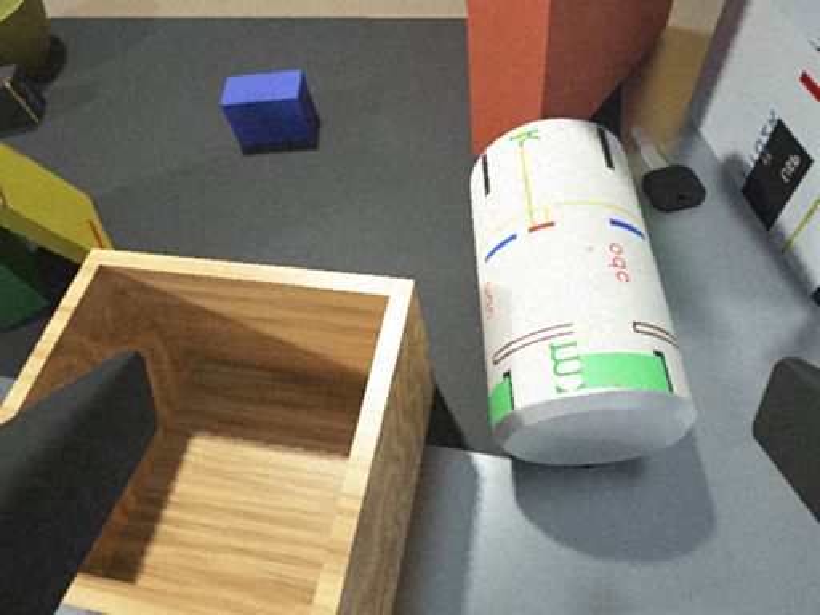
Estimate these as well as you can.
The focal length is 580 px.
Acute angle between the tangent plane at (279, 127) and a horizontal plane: 90°
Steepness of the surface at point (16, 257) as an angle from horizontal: 90°
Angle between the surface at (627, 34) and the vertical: 0°
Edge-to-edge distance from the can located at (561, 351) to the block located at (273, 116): 11.7cm
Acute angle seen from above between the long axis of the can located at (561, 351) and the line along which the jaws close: 89°
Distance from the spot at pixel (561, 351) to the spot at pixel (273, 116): 22.3cm
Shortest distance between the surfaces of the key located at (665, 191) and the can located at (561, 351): 3.1cm
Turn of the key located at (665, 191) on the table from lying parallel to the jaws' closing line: 77°
